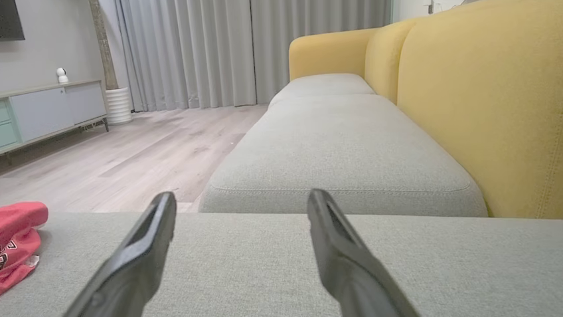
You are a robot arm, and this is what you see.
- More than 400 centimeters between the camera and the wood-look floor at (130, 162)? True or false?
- false
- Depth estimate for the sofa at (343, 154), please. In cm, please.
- ~75.6 centimeters
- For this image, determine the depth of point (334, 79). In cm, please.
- ~241.3 centimeters
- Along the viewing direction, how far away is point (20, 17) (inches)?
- ~96.8 inches
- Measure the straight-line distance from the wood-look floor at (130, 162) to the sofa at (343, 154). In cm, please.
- ~168.7 centimeters
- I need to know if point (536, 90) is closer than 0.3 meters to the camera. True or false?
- false
